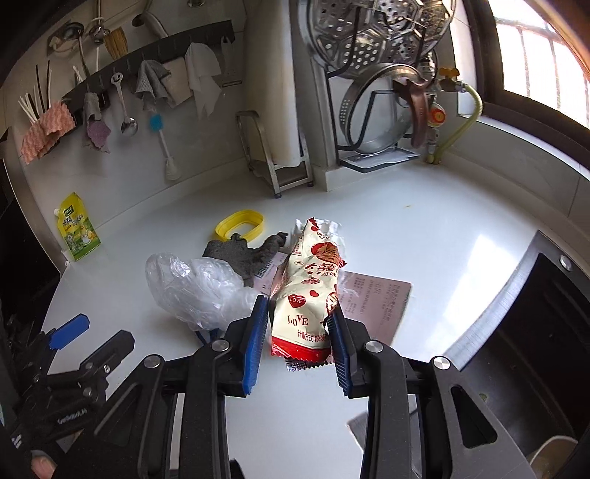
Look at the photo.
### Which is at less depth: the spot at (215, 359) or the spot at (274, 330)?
the spot at (215, 359)

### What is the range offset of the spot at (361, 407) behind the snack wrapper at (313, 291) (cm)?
about 3.2 cm

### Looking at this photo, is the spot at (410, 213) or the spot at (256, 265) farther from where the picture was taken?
the spot at (410, 213)

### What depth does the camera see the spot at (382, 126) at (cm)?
about 36.7 cm

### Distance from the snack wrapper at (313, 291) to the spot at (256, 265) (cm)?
about 15.7 cm

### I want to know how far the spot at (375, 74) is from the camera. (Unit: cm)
about 22.6 cm

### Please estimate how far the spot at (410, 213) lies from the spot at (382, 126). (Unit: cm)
about 18.7 cm

